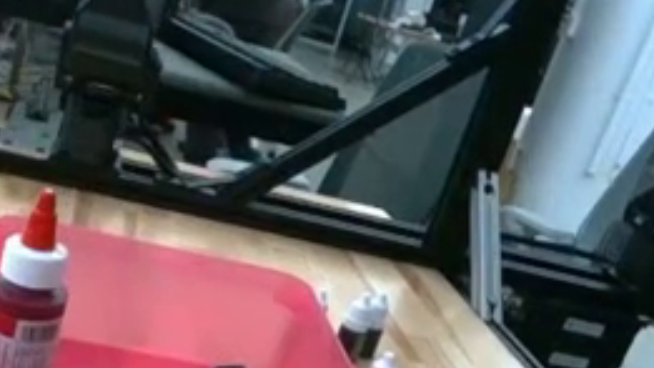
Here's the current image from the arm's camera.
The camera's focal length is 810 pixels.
Compared to the spot at pixel (502, 336), how much farther from the lens is the spot at pixel (219, 93)? Reply in plain English.
=> 315 millimetres more distance.
i need the depth for the spot at pixel (101, 269)
Reply in plain English.
=> Roughly 472 millimetres from the viewpoint.
What depth does the camera see the spot at pixel (76, 341) at? Reply in plain English.
=> I'd say 475 millimetres.
Which one's nearer, the spot at pixel (567, 93) or the spot at pixel (352, 184)? Reply in plain English.
=> The spot at pixel (352, 184) is the nearer one.
In this picture, how far from the camera is the spot at pixel (635, 123)? Reply in plain English.
=> Around 4146 millimetres.
